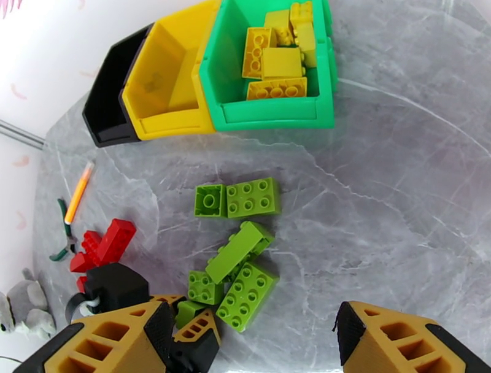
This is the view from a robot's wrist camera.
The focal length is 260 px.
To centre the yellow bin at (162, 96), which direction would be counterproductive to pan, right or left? right
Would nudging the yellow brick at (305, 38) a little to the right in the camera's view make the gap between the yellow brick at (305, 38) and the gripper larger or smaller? larger
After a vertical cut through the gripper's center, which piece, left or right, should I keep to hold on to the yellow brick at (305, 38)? right
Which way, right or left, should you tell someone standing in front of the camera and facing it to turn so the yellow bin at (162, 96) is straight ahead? right
